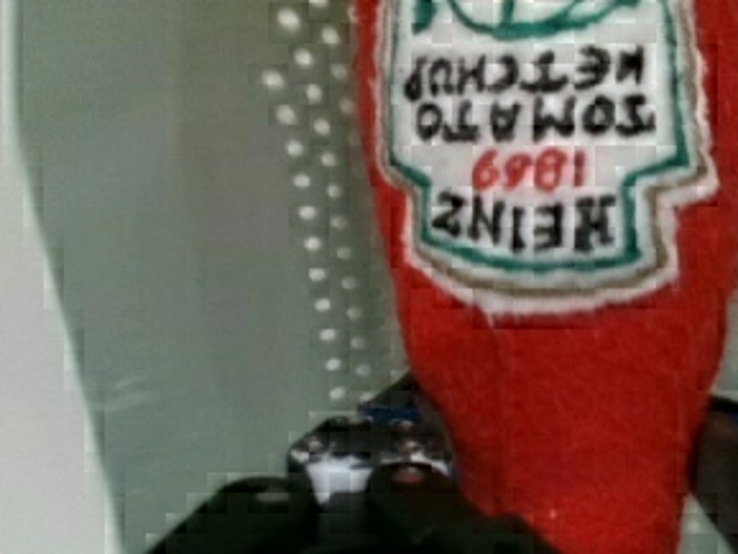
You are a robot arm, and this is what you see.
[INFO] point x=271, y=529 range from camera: 9.7 cm
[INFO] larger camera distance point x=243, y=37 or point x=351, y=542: point x=243, y=37
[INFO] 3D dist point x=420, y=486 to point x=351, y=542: 1.2 cm
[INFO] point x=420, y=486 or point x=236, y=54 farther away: point x=236, y=54
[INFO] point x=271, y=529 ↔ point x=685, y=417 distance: 9.8 cm
